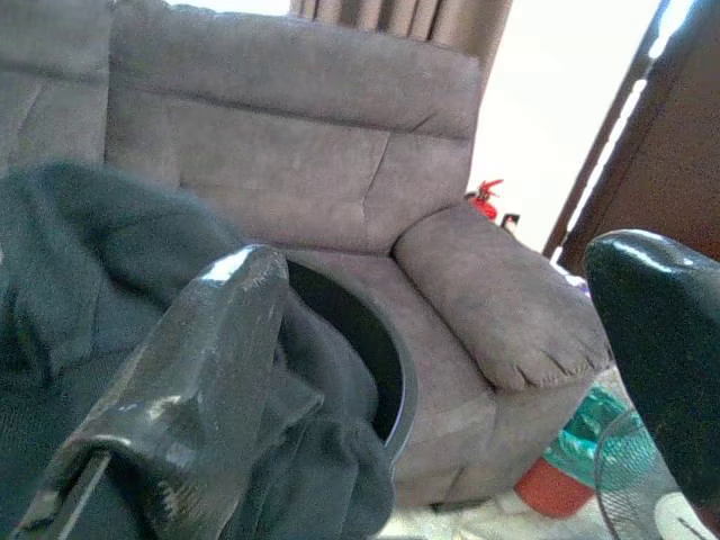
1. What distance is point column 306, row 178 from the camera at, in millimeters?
1023 mm
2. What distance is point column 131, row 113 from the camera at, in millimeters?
929 mm
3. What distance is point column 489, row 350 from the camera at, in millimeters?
840 mm
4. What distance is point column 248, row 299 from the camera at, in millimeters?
75 mm
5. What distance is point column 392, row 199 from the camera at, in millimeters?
1109 mm
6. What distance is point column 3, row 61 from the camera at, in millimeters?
849 mm
